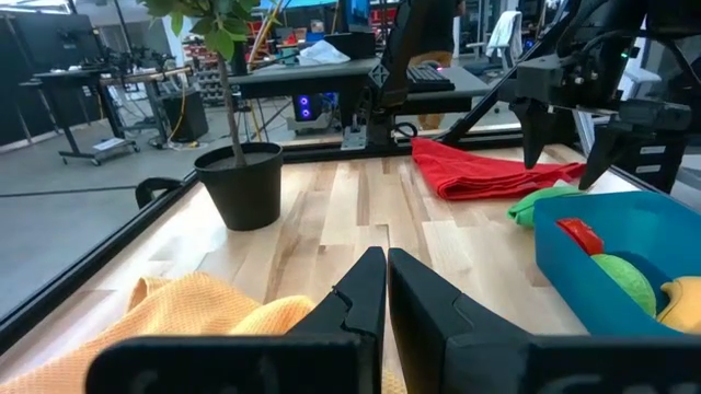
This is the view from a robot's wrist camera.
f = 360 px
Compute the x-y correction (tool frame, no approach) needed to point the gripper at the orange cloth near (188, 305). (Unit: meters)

0.159 left; 0.143 down

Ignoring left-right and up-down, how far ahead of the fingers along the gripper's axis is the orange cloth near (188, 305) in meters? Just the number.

0.170

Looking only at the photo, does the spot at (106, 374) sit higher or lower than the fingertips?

lower

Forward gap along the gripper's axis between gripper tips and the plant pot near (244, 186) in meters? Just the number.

0.350

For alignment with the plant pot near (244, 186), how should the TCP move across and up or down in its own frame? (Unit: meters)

0.155 left; 0.088 down

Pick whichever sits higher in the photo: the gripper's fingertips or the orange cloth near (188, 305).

the gripper's fingertips

